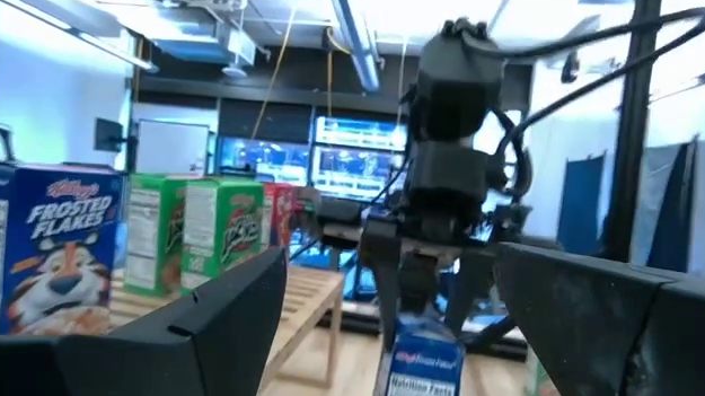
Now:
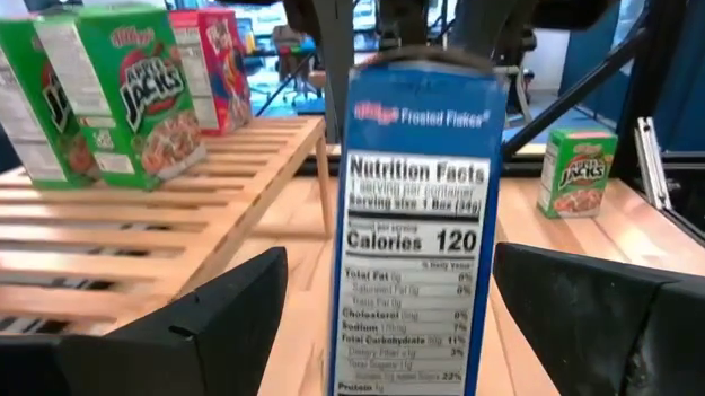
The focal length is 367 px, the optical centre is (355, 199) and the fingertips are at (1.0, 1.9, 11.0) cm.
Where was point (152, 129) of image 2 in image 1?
[231, 262]
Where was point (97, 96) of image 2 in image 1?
[207, 234]
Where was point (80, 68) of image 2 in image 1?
[206, 214]
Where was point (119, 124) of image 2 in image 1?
[214, 255]
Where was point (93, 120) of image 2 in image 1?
[195, 249]
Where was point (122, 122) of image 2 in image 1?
[217, 254]
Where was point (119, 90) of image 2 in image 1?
[223, 232]
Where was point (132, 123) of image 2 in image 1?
[222, 256]
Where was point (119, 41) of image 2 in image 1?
[234, 201]
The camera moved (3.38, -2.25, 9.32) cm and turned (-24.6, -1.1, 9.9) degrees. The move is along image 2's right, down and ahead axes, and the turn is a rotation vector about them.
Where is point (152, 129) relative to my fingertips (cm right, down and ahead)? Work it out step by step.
Match in image 1: (231, 262)
Lens distortion: small
Without the rotation = (231, 262) rotated by (24.6, 1.1, -9.9) degrees = (237, 123)
Shift in x = 237 - 152 = 85 px
Pixels from centre = 237 - 355 = -118 px
Depth = (focal length * move right - pixels from centre * move ahead) / shift = (367 * 3.38 - (-118) * 9.32) / 85 = (1240.46 - (-1099.76)) / 85 = 2340.22 / 85 = 27.5 cm
Right of the camera ≈ -15.4 cm
Down from the camera ≈ -5.3 cm
From the fingertips = (right, down, depth) - fingertips = (-15.4, -5.3, 27.5) - (1.0, 1.9, 11.0) = (-16.4, -7.2, 16.5) cm
Would the fingertips close on that exact spot? no
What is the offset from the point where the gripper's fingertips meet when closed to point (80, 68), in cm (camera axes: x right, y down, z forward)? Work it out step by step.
Match in image 1: (206, 214)
Lens distortion: small
Without the rotation = (206, 214) rotated by (24.6, 1.1, -9.9) degrees = (196, 78)
Shift in x = 196 - 80 = 116 px
Pixels from centre = 196 - 355 = -159 px
Depth = (focal length * move right - pixels from centre * move ahead) / shift = (367 * 3.38 - (-159) * 9.32) / 116 = (1240.46 - (-1481.88)) / 116 = 2722.34 / 116 = 23.5 cm
Right of the camera ≈ -17.9 cm
Down from the camera ≈ -8.5 cm
From the fingertips = (right, down, depth) - fingertips = (-17.9, -8.5, 23.5) - (1.0, 1.9, 11.0) = (-18.9, -10.4, 12.5) cm
Would the fingertips close on that exact spot? no
